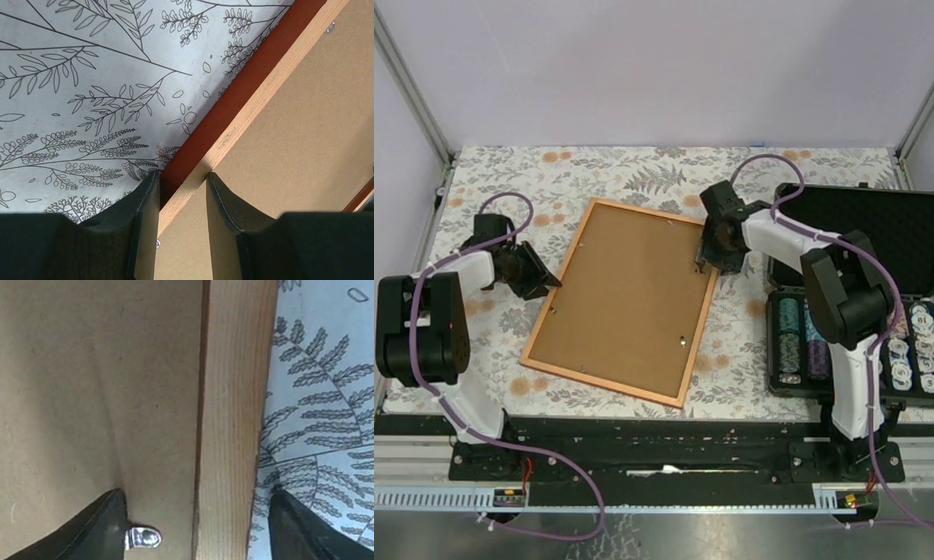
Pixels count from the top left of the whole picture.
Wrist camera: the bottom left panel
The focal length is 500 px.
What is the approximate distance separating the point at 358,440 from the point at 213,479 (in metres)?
0.042

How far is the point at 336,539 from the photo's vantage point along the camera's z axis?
100 mm

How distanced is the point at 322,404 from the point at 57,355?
73 millimetres

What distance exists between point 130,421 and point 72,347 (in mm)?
26

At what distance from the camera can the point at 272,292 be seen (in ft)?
0.402

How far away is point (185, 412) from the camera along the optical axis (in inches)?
5.60

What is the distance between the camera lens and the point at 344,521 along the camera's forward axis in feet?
0.485

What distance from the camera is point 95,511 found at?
0.122 m

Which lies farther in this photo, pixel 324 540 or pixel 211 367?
pixel 211 367

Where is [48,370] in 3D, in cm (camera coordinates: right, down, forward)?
(-3.9, -1.4, 14.2)

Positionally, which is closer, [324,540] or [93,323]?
[324,540]

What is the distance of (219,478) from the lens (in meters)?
0.145

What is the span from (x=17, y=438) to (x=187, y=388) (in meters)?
0.055

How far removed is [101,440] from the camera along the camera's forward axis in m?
0.149

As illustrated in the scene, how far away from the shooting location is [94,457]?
0.152 m

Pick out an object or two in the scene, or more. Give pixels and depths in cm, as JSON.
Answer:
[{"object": "rail", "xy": [241, 331], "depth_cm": 12.7}]

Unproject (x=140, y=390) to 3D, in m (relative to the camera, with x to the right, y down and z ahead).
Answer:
(-0.013, -0.008, 0.141)
